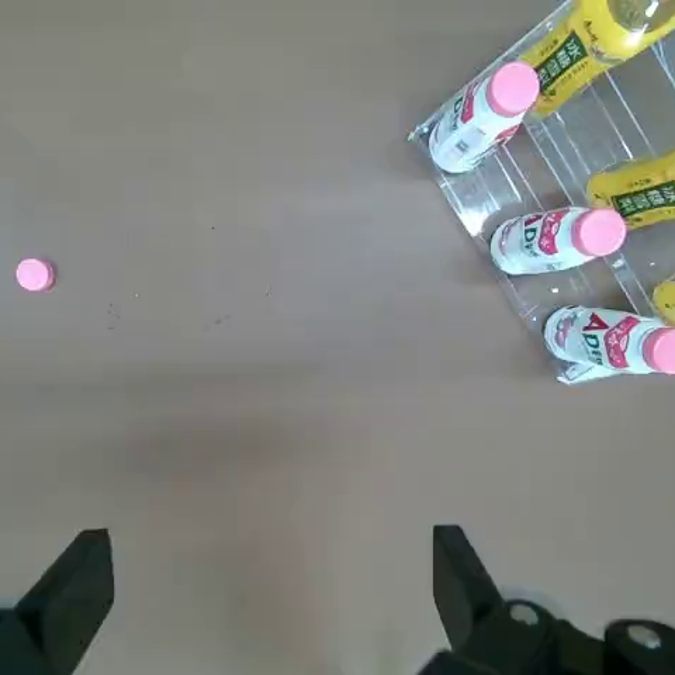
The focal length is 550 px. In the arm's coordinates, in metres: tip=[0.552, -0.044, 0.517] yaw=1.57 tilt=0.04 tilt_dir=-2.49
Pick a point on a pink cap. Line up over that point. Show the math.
Pink cap: pixel (512, 90)
Going straight down, the gripper lands at: (311, 348)
Gap right in the picture ≈ 0.170 m
Gap up in the picture ≈ 0.233 m
Picture right, in the arm's axes = (cos(yaw), sin(yaw)) = (cos(1.57), sin(1.57)) = (0.001, 1.000)
Picture up, in the arm's axes = (-sin(yaw), cos(yaw)) = (-1.000, 0.001)
Move = gap right × picture right + gap up × picture up = 0.170 × (0.001, 1.000) + 0.233 × (-1.000, 0.001) = (-0.233, 0.170) m
New position = tip + move = (0.552, -0.044) + (-0.233, 0.170) = (0.319, 0.126) m
Distance to move = √((-0.233)² + 0.170²) = 0.288 m
Lined up to begin with (within 0.02 m)? 0.288 ≥ 0.02, so no
